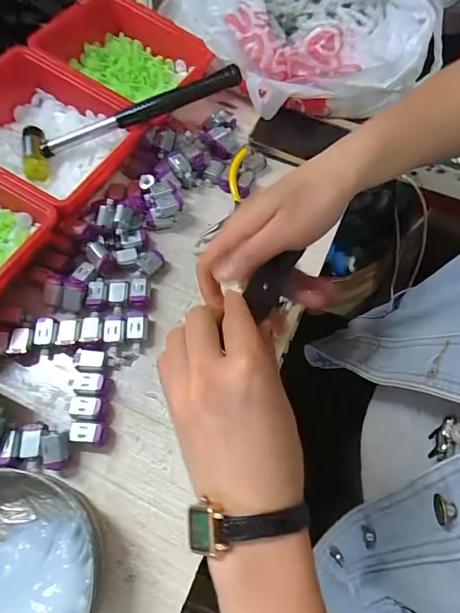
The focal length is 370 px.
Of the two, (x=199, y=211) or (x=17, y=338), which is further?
(x=199, y=211)

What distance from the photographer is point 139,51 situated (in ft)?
1.588

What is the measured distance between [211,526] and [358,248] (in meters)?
0.752

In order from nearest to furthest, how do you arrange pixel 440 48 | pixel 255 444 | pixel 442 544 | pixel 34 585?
1. pixel 255 444
2. pixel 442 544
3. pixel 34 585
4. pixel 440 48

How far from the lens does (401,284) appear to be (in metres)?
1.098

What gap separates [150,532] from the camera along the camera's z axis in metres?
0.278

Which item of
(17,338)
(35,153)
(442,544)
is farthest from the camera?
(35,153)

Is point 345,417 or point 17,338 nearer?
point 17,338

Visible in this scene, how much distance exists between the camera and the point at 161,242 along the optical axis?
0.391m

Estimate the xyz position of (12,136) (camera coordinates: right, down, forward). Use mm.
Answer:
(-235, -183, 402)

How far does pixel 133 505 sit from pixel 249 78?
17.73 inches

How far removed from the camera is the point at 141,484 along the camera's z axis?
0.956 ft

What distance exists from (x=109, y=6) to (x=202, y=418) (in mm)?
534

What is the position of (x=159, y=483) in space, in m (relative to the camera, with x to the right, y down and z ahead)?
(-0.055, 0.139, 0.292)

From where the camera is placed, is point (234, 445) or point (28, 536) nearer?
point (234, 445)

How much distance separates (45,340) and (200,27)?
41.4 centimetres

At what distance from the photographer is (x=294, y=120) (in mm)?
464

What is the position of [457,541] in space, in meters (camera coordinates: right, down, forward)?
(0.124, 0.128, 0.203)

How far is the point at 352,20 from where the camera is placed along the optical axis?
0.509 m

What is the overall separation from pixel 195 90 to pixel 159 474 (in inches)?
14.06

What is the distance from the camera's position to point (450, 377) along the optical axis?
22.8 cm

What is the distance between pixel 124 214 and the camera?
14.59 inches

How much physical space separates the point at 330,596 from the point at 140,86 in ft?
2.031
